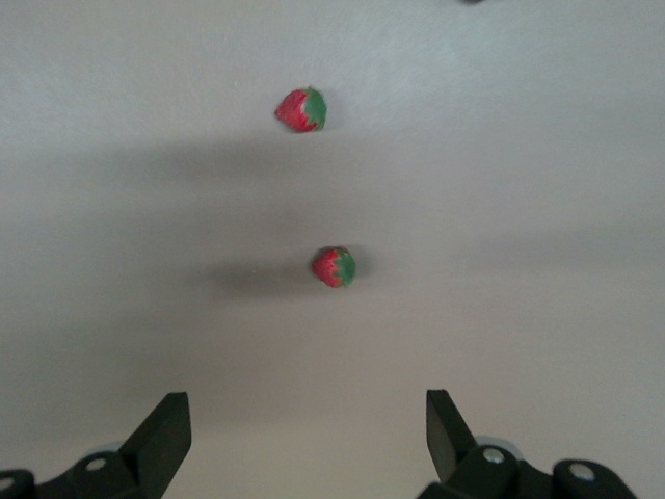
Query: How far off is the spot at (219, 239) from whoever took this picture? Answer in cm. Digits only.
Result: 32.9
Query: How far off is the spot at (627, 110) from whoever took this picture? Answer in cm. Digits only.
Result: 29.4
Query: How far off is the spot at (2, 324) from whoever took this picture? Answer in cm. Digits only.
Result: 35.4
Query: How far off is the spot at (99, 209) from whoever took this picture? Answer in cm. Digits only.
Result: 32.1
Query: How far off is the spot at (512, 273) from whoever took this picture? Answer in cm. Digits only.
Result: 33.7
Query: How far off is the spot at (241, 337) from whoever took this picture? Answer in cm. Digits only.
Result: 35.9
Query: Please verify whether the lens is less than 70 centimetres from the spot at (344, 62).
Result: yes
